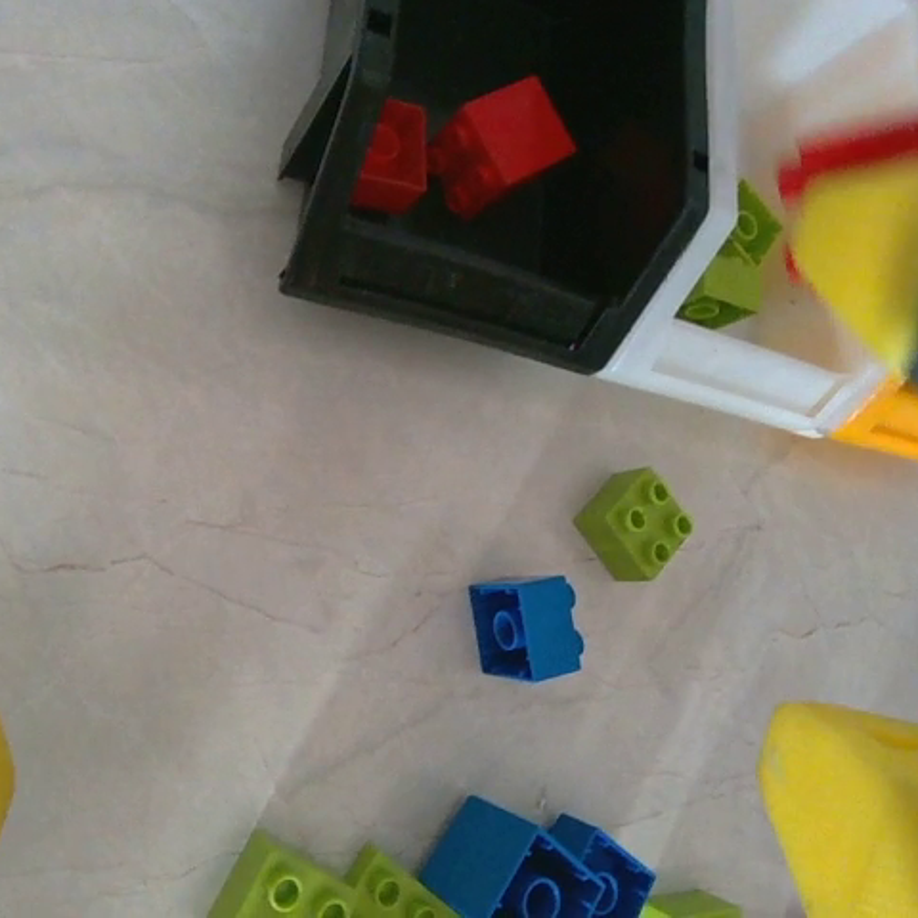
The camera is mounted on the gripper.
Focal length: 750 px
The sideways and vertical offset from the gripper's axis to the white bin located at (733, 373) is 13 cm right and 2 cm down.
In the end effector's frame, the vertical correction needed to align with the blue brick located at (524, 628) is 8 cm down.
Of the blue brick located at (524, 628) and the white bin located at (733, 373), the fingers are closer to the blue brick.
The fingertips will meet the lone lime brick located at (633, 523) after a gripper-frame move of 10 cm right, 7 cm down and 17 cm forward.
